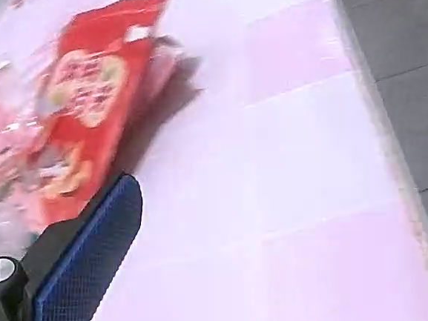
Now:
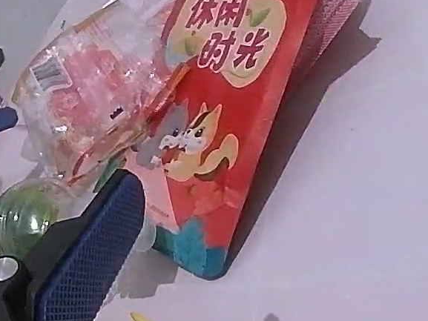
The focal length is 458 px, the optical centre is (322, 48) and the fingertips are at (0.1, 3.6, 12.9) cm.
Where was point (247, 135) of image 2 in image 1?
[97, 161]
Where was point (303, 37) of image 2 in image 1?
[136, 88]
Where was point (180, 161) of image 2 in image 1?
[51, 185]
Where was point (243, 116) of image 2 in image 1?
[95, 148]
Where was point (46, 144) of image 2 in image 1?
out of view
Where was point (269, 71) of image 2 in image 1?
[112, 114]
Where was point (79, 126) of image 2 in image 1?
out of view
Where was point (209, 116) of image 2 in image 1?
[73, 151]
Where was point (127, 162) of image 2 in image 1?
[15, 191]
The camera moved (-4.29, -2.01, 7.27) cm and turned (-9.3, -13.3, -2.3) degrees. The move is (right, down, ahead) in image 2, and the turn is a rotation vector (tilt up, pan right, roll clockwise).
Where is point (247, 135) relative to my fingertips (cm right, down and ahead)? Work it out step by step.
Same point in image 1: (97, 161)
Lens distortion: too large to triangulate
Estimated depth ≈ 21.7 cm
Right of the camera = (x − centre x) × depth ÷ focal length = (247 − 322) × 21.7 ÷ 458 = -3.6 cm
Down from the camera = (y − centre y) × depth ÷ focal length = (135 − 48) × 21.7 ÷ 458 = 4.1 cm
From the fingertips = (right, down, depth) − fingertips = (-3.6, 4.1, 21.7) − (0.1, 3.6, 12.9) = (-3.7, 0.5, 8.8) cm
Between the fingers? no
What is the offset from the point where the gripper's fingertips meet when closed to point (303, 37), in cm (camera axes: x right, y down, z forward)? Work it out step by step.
Same point in image 1: (136, 88)
Lens distortion: too large to triangulate
Estimated depth ≈ 22.8 cm
Right of the camera = (x − centre x) × depth ÷ focal length = (303 − 322) × 22.8 ÷ 458 = -0.9 cm
Down from the camera = (y − centre y) × depth ÷ focal length = (37 − 48) × 22.8 ÷ 458 = -0.5 cm
From the fingertips = (right, down, depth) − fingertips = (-0.9, -0.5, 22.8) − (0.1, 3.6, 12.9) = (-1.0, -4.1, 9.9) cm
Between the fingers? no
